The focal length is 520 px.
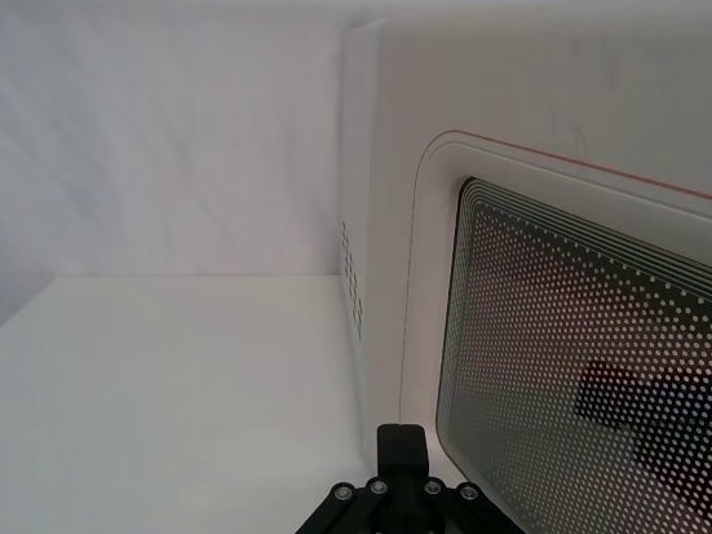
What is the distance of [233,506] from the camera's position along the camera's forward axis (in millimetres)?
296

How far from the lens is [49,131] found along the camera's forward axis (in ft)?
1.640

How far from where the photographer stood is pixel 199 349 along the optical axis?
437 millimetres

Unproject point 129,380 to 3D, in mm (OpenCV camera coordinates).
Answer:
(-173, 87, 396)

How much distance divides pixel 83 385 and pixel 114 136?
0.250 m

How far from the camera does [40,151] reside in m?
0.508

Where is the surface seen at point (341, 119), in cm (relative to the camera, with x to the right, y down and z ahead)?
(-1.4, -14.6, 50.6)

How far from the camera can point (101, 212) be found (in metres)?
0.538

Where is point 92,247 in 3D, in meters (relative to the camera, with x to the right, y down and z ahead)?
(-0.282, -0.021, 0.553)

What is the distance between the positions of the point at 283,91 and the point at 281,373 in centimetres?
27.0

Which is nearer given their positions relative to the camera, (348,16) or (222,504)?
(222,504)

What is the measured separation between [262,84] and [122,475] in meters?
0.355

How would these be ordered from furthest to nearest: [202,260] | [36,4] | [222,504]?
[202,260] > [36,4] > [222,504]

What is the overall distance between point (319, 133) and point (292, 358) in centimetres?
22.9

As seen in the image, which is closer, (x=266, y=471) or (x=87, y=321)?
(x=266, y=471)

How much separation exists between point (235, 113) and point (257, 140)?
0.033 meters

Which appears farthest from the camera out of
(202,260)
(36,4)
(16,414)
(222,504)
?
(202,260)

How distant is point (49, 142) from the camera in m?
0.505

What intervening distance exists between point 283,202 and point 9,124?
0.885 feet

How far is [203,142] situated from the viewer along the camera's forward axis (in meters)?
0.515

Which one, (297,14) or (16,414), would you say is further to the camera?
(297,14)

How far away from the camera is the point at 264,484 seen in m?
0.311

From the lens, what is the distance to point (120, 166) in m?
0.519
